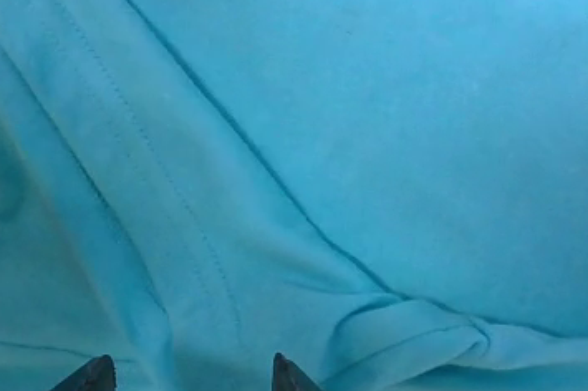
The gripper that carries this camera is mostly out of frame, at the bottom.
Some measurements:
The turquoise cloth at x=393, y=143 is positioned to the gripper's right.
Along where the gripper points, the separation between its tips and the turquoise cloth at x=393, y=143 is 4.9cm.
